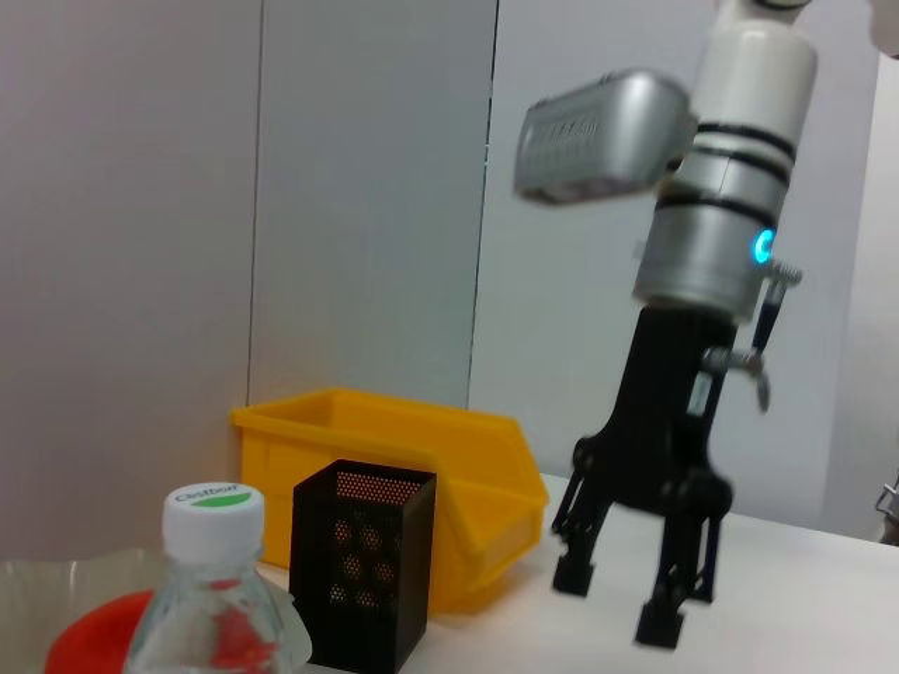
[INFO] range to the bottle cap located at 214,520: 10 in
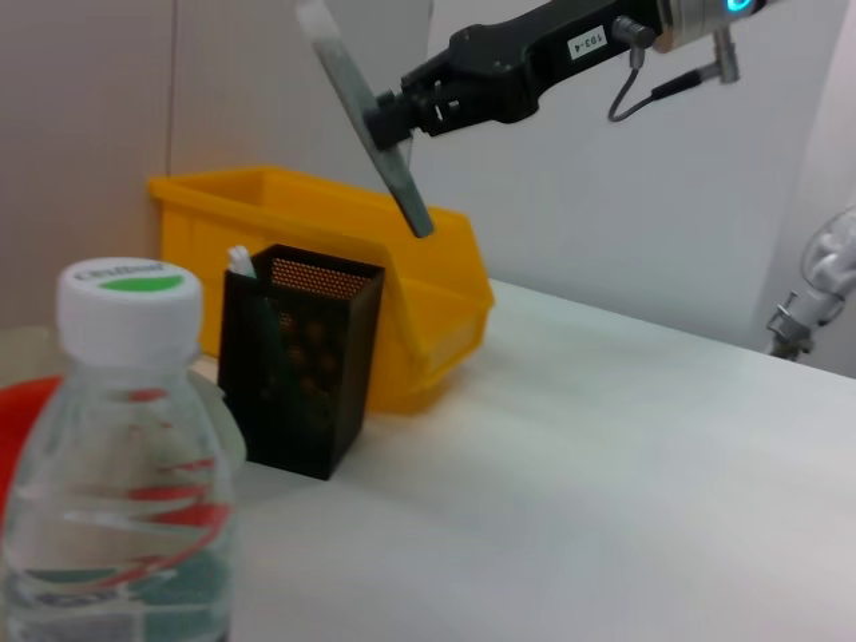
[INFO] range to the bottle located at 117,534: 8 in
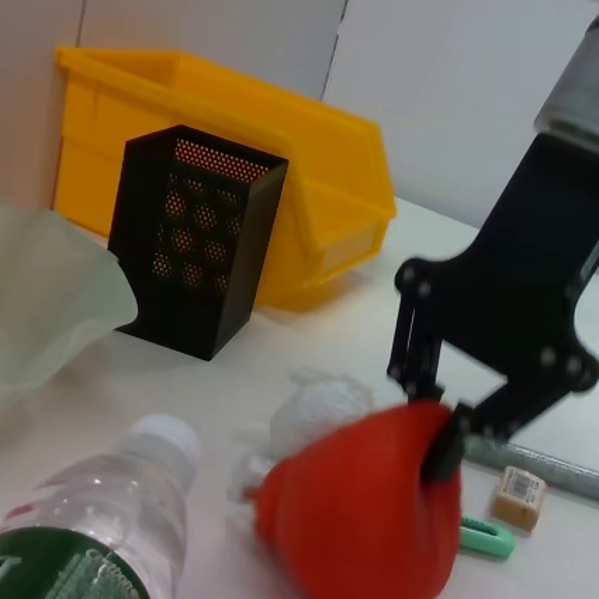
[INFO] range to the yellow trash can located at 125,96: 22 in
